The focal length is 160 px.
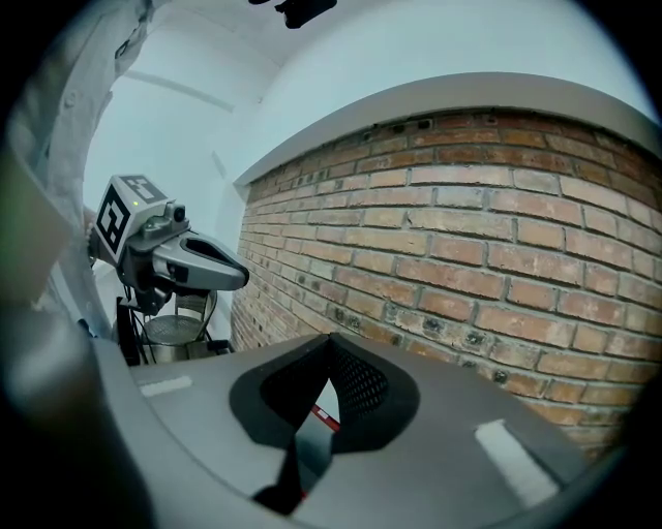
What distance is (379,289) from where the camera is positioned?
1.253 ft

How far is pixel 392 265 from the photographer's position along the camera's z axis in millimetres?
367

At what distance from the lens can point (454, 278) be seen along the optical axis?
27.3cm

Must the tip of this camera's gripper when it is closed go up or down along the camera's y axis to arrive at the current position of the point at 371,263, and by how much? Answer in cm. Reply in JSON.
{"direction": "up", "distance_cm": 4.3}

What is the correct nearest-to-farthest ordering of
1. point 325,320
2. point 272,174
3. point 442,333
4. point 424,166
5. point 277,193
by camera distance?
point 442,333 → point 424,166 → point 325,320 → point 277,193 → point 272,174

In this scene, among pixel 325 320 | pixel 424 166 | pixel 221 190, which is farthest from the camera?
pixel 221 190

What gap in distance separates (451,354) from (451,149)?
47.6cm

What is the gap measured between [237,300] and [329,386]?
959 mm

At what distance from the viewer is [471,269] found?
25.2 cm

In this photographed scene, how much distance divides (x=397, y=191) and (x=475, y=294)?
0.992 ft

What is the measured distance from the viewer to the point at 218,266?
0.148 metres

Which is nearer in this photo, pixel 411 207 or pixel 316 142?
pixel 411 207

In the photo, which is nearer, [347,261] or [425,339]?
[425,339]

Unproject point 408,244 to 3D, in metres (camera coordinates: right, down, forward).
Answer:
(0.181, -0.037, 0.345)

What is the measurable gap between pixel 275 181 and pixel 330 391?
3.401ft

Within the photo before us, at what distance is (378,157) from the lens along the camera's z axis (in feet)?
1.358

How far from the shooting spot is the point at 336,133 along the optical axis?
45.0cm

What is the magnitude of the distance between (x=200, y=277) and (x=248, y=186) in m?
1.298

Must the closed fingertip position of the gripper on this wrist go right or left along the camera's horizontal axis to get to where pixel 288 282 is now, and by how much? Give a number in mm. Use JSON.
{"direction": "left", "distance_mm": 174}

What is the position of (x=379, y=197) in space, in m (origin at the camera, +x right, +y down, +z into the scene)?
(0.132, -0.172, 0.405)

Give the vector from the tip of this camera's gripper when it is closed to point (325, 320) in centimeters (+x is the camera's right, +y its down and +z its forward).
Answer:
(-1.2, 14.5, 38.0)

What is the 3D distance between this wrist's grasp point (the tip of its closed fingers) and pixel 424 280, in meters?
0.297

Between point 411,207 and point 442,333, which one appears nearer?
point 442,333

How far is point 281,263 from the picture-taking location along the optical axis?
0.683m

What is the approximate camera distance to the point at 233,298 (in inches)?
44.85

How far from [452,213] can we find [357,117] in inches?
14.75

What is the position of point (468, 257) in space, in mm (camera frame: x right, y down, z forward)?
(278, -4, 258)
